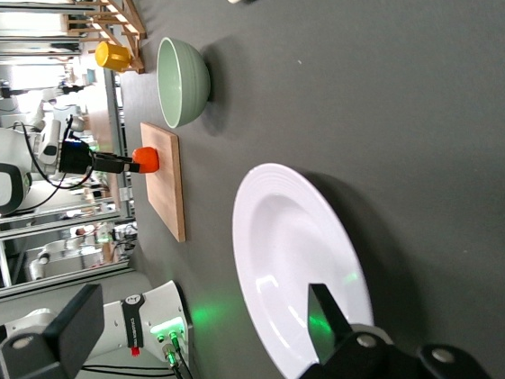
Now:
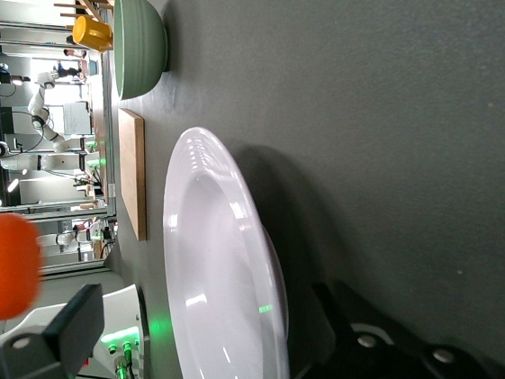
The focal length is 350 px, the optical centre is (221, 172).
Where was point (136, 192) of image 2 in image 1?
[174, 199]
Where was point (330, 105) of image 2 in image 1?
[377, 154]
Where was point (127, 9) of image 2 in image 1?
[181, 58]
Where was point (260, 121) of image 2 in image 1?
[319, 156]
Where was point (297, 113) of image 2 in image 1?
[351, 155]
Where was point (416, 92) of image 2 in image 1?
[433, 155]
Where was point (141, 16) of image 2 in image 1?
[192, 62]
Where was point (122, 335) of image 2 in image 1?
[168, 325]
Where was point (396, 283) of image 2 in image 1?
[427, 258]
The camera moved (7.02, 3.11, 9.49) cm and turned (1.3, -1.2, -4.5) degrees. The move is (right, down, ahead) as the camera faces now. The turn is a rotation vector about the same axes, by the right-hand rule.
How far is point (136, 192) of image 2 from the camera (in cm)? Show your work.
In image 1: (174, 199)
Lens distortion: small
Corrected for the turn = (174, 199) rotated by (-1.3, 1.2, 4.5) degrees = (179, 203)
Parallax in x = 179 - 136 = 43 px
Pixels from centre = 179 - 221 = -42 px
Depth = (focal length * move right - pixels from centre * move ahead) / parallax = (350 * 7.02 - (-42) * 9.49) / 43 = (2457 - (-398.58)) / 43 = 2855.58 / 43 = 66.4 cm
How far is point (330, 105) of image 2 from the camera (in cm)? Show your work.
In image 1: (377, 154)
Lens distortion: small
Corrected for the turn = (377, 154) rotated by (-1.3, 1.2, 4.5) degrees = (386, 175)
Parallax in y = 175 - 105 = 70 px
Pixels from centre = 175 - 172 = 3 px
Depth = (focal length * move down - pixels from centre * move ahead) / parallax = (350 * 3.11 - 3 * 9.49) / 70 = (1088.5 - 28.47) / 70 = 1060.03 / 70 = 15.1 cm
